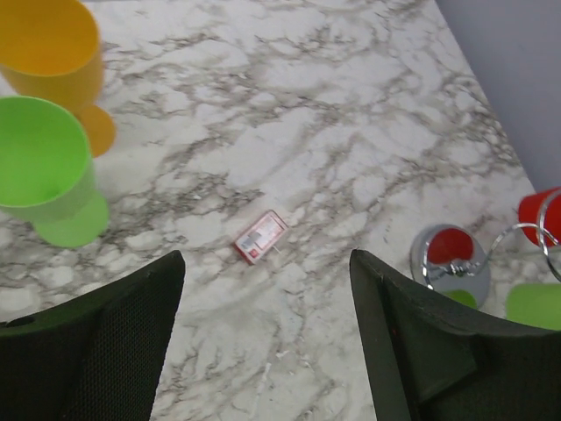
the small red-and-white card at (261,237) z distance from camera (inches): 17.2
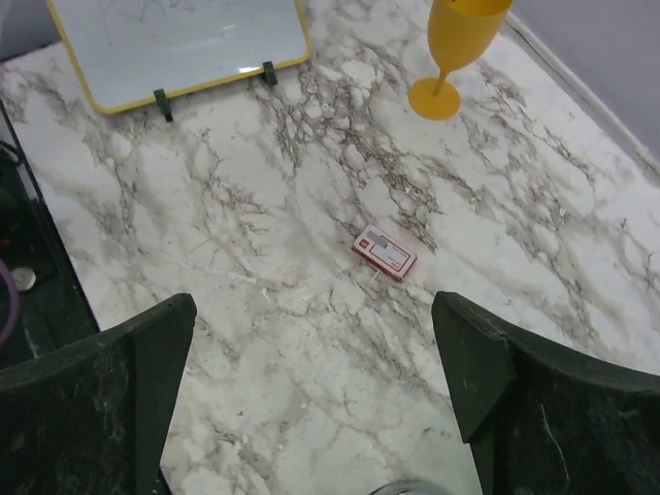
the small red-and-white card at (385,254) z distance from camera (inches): 18.7
